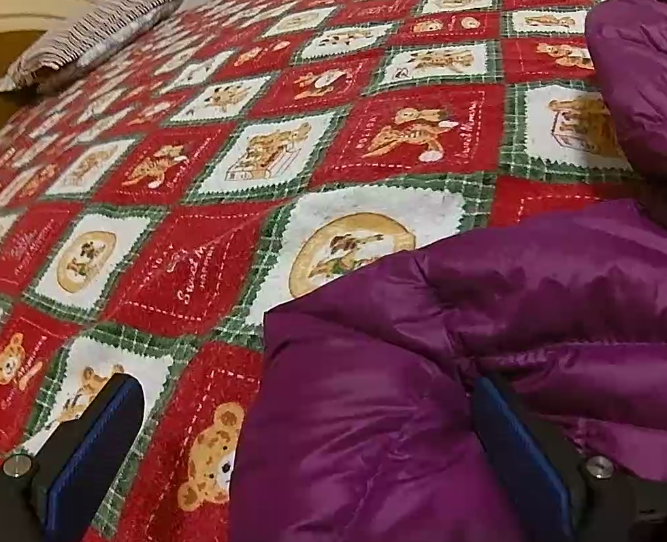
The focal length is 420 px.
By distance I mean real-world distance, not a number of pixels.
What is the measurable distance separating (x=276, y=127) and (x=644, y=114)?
0.23m

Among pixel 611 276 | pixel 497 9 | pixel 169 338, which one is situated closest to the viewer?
pixel 611 276

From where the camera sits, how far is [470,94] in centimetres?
23.3

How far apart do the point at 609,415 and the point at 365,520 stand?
0.07 meters

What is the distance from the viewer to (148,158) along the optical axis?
1.009ft

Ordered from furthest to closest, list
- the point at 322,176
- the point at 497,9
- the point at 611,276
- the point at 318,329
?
the point at 497,9, the point at 322,176, the point at 318,329, the point at 611,276

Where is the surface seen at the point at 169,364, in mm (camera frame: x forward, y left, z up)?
(162, 68, -40)

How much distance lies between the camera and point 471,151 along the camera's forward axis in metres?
0.20

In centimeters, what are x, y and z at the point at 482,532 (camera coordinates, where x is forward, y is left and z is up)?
(7.7, -3.5, -5.9)

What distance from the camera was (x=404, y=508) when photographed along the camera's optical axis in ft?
0.28

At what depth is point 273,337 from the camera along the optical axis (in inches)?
5.21

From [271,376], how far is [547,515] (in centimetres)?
8.5

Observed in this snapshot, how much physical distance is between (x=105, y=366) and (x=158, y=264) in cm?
6.3

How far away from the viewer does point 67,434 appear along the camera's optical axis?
7.4 cm

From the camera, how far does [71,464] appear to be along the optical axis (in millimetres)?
66

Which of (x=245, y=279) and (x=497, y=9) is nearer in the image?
(x=245, y=279)

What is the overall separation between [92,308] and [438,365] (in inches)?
7.22

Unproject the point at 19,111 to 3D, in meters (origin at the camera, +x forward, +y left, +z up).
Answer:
(0.928, 0.943, 0.479)

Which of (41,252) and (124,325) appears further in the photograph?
(41,252)

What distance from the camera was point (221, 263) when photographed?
0.634ft

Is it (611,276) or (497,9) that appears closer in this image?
(611,276)

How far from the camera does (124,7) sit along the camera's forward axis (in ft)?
3.13

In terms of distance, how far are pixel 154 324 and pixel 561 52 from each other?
321 mm
